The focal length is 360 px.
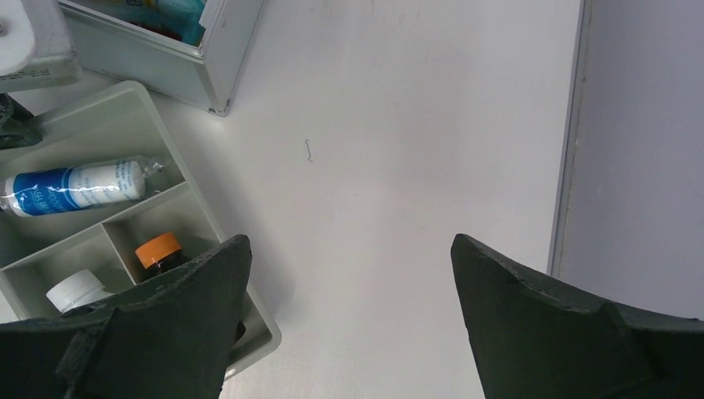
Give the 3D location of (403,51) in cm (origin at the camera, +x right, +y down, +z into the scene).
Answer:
(5.0, -15.1, 36.4)

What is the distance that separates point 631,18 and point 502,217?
0.920 ft

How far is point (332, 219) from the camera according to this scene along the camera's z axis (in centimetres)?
33.3

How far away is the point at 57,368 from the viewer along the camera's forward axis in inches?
2.08

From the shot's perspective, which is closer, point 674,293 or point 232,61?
point 232,61

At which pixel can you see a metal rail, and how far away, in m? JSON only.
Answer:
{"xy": [569, 132], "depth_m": 0.415}

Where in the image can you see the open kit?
(179, 12)

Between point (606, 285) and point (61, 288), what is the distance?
48.9 cm

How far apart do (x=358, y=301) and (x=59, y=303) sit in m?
0.23

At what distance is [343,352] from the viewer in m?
0.33

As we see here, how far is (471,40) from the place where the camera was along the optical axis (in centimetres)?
38.5

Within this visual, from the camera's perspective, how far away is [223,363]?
11.6cm

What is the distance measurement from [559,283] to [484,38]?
36.8cm

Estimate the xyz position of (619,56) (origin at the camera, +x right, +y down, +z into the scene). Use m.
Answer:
(0.308, -0.167, 0.412)

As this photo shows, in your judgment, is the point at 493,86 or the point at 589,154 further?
the point at 589,154

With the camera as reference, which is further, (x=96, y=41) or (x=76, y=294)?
(x=76, y=294)

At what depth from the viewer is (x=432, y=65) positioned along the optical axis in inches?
14.60

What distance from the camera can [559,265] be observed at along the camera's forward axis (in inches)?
16.04

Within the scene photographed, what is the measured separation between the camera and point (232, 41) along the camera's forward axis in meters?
0.26
